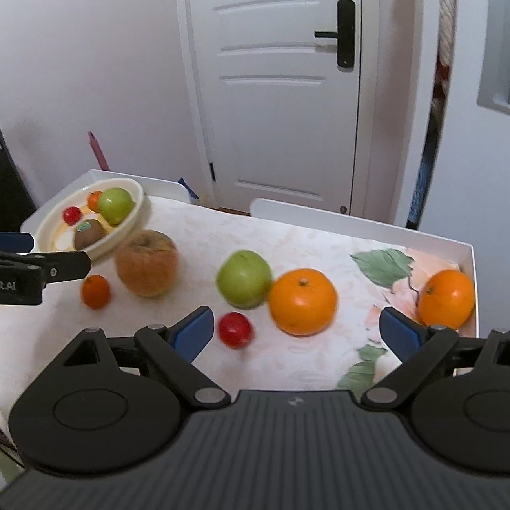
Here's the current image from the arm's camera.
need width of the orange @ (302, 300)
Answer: 0.059 metres.
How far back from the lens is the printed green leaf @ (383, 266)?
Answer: 0.310 metres.
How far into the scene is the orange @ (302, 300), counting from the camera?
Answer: 0.234 metres.
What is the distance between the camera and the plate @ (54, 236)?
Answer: 0.360 metres.
